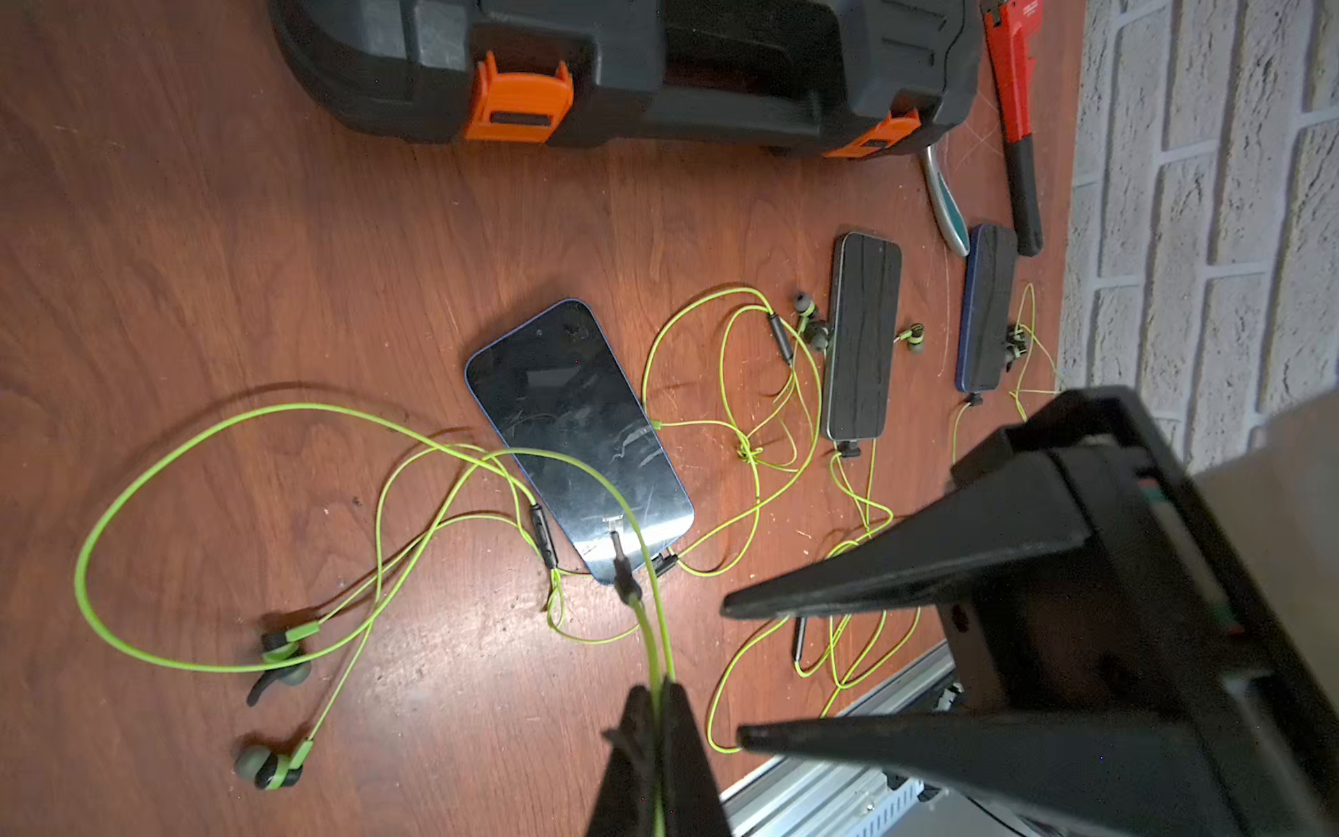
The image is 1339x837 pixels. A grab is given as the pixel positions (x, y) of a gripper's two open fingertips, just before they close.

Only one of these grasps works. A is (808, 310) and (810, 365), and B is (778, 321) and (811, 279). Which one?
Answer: B

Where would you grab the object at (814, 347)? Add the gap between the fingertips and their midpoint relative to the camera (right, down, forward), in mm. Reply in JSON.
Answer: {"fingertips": [[785, 347], [834, 306]], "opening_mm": 58, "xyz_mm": [111, -72, 345]}

